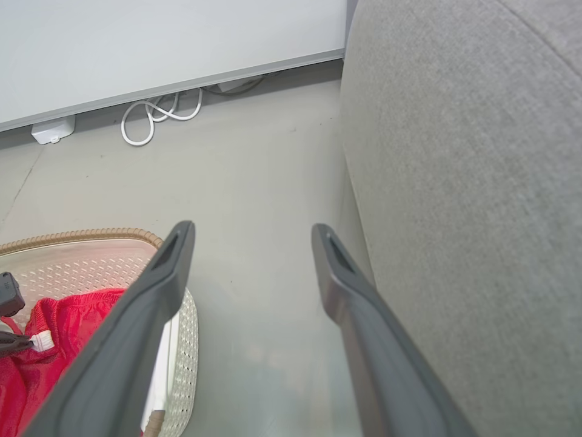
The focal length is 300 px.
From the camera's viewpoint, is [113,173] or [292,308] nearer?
[292,308]

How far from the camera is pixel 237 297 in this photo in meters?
0.413

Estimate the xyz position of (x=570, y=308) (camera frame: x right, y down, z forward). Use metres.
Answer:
(0.089, 0.028, 0.100)

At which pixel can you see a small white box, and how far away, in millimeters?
(51, 130), 622 millimeters

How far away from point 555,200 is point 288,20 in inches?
21.84

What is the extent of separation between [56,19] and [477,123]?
0.643m

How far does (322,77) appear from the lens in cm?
67.5

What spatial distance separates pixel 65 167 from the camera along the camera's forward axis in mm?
586

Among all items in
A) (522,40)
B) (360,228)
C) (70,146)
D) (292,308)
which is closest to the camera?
(522,40)

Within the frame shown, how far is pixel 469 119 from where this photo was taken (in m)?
0.146

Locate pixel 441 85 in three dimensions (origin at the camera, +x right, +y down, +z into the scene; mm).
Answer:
(80, -71, 165)

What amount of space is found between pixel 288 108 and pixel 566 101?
559mm

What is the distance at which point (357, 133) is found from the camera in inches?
11.99

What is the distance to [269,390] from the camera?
0.349 meters

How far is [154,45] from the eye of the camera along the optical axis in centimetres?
51.4

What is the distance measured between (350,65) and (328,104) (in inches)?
12.11

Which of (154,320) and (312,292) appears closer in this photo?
(154,320)

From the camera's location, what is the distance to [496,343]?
12.6 centimetres
